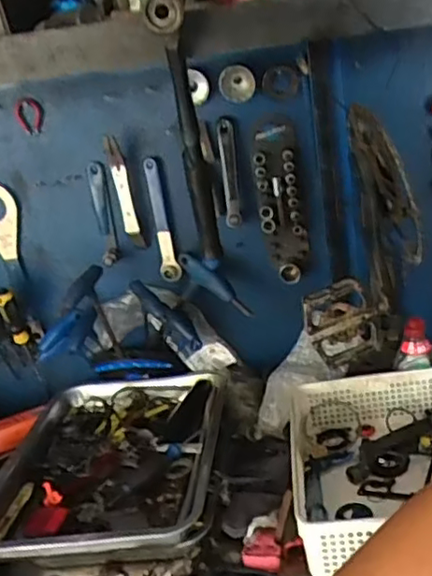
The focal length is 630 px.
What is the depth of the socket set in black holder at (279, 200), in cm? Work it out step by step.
Opposite edges: (268, 118), (292, 285)
Physical size ≈ 26.6 cm
Size in the image = √((292 − 268)² + (285 − 118)²) = 169 px
Distance from the camera = focal length × physical size ÷ size in the image = 630 × 26.6 ÷ 169 = 99.2 cm
